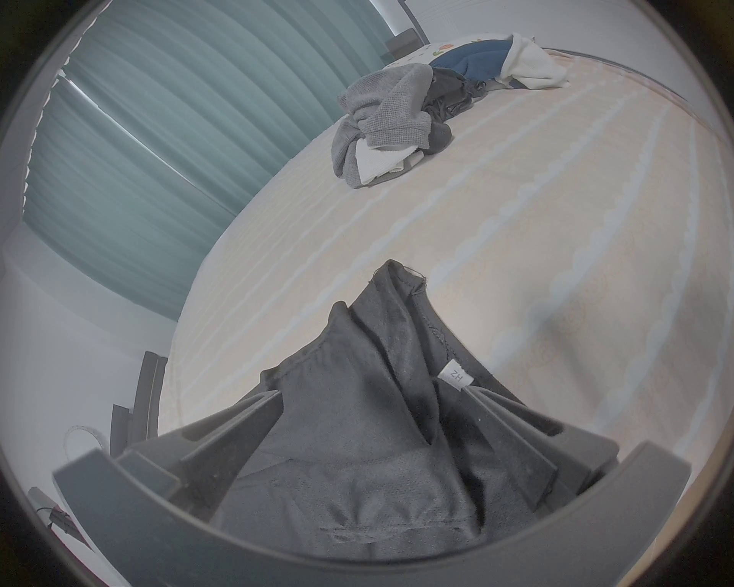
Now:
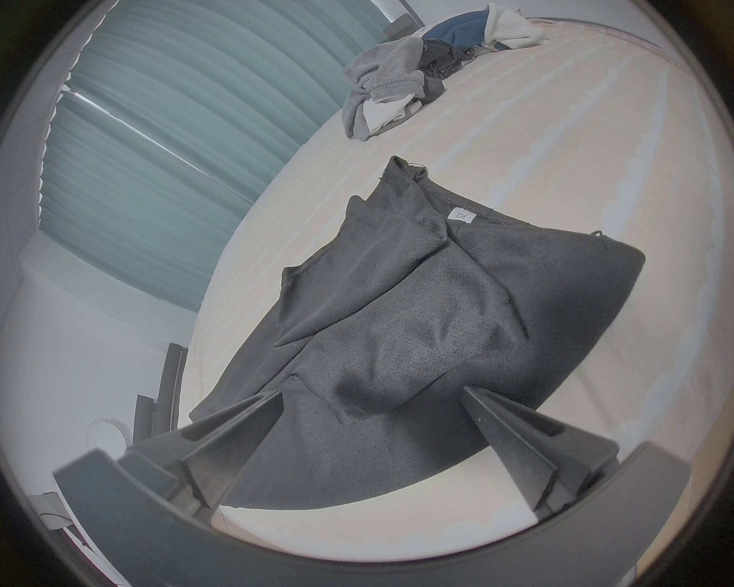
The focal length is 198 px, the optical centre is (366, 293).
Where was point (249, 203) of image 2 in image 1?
[231, 215]
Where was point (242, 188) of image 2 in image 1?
[226, 198]
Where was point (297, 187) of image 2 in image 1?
[279, 223]
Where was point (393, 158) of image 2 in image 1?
[389, 263]
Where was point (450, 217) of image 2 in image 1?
[444, 371]
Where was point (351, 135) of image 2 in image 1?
[340, 174]
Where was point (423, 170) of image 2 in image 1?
[422, 283]
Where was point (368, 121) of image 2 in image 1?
[360, 168]
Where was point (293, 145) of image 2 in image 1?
[282, 158]
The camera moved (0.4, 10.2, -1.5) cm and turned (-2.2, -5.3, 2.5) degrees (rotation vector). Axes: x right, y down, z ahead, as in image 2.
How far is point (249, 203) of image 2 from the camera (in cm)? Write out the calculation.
Same point in image 1: (231, 215)
Lens distortion: too large to triangulate
Estimated depth ≈ 133.7 cm
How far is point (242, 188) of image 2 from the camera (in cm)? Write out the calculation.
Same point in image 1: (226, 198)
Lens distortion: too large to triangulate
Estimated depth ≈ 123.3 cm
